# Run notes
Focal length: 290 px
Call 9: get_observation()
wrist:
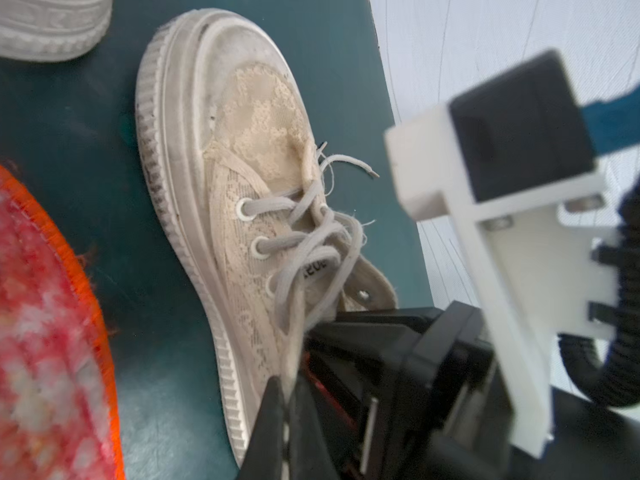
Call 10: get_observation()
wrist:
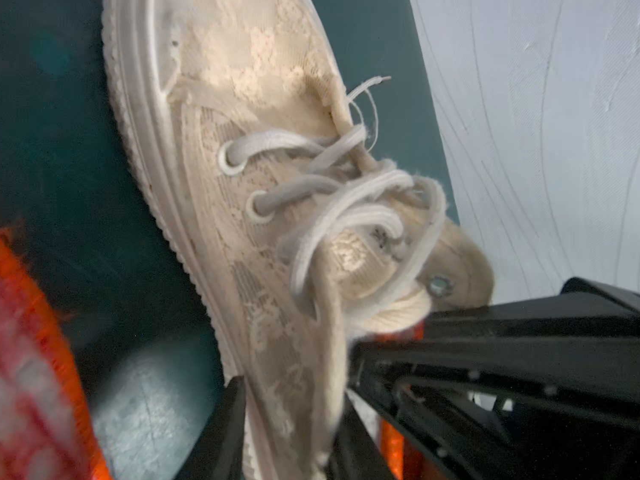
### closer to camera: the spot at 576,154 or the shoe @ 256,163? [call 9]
spot at 576,154

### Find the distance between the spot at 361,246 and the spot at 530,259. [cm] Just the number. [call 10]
46.0

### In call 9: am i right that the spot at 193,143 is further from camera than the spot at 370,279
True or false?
False

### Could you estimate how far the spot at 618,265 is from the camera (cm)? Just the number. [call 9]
8.1

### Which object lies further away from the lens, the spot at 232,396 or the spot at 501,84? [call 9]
spot at 232,396

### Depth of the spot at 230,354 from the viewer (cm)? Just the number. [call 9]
13.4

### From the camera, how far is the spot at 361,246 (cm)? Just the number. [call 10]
9.1

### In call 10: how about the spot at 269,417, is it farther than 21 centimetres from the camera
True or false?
False

